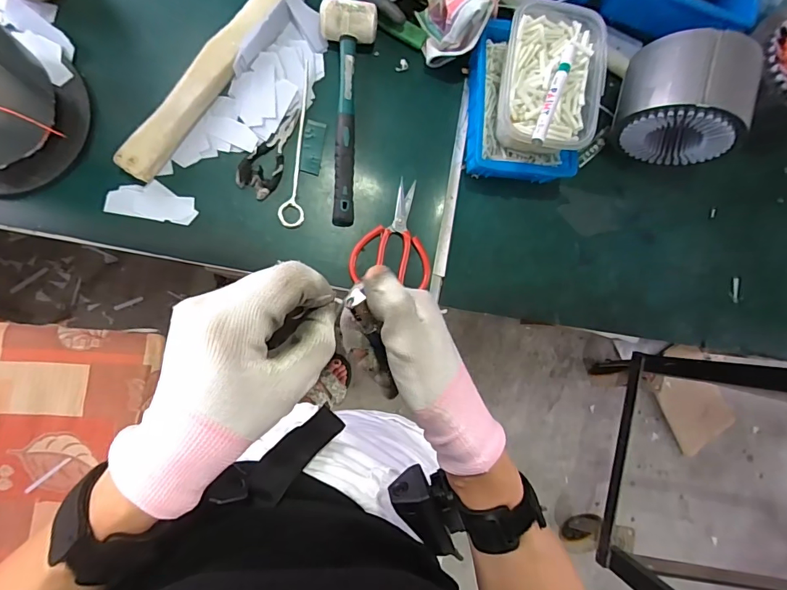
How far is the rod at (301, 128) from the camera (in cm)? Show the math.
Edges: (305, 60), (300, 225)
True span ≈ 21.9 cm
Span in the image = sqrt((305 - 300)^2 + (225 - 60)^2) = 165 px
Focal length ≈ 430 px
Distance = focal length * true span / span in the image = 430 * 21.9 / 165 = 57.1 cm
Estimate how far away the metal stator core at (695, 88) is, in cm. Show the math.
Edges: (618, 96), (757, 96)
True span ≈ 18.3 cm
Span in the image = 757 - 618 = 139 px
Distance = focal length * true span / span in the image = 430 * 18.3 / 139 = 56.6 cm
